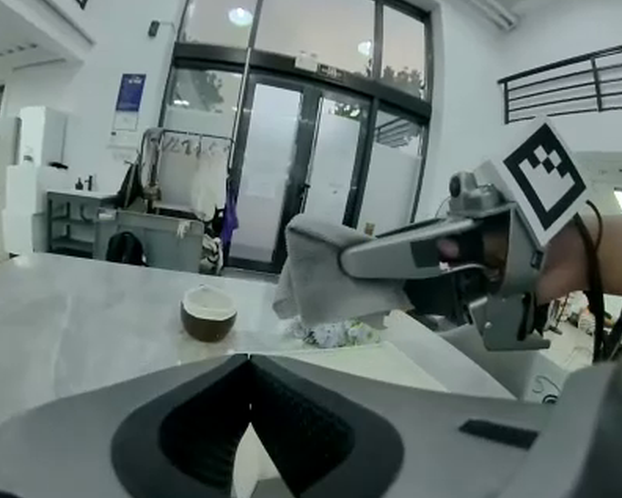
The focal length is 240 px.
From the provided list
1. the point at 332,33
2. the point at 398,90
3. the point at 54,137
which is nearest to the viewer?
the point at 54,137

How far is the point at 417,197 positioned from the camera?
10.864ft

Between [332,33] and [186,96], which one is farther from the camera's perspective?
[332,33]

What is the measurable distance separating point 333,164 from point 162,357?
2.941 meters

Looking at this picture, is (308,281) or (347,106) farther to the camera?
(347,106)

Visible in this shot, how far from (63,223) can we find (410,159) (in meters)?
4.449

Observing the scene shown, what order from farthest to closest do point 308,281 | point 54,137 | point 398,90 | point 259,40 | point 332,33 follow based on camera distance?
1. point 398,90
2. point 332,33
3. point 259,40
4. point 54,137
5. point 308,281

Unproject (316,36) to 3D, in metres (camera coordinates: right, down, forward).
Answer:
(0.229, -2.682, 2.460)

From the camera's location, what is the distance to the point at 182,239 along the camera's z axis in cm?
196.2

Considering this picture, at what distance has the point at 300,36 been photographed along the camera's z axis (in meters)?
2.404

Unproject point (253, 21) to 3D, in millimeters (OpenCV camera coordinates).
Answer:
(-525, -2832, 2181)

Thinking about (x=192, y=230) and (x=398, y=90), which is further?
(x=398, y=90)

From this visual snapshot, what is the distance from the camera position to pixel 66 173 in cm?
166.0

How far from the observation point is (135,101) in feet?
5.862

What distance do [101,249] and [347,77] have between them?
11.315 feet

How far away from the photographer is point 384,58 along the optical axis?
109.79 inches

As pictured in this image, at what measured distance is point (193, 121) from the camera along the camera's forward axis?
2.292 meters

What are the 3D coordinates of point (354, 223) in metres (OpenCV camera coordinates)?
(0.551, -0.315, 3.070)

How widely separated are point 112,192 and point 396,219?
11.739ft

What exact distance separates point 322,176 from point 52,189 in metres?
3.122

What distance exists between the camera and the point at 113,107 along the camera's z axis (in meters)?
1.714

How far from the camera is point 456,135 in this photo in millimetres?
2952

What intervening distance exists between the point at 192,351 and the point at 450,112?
3849mm
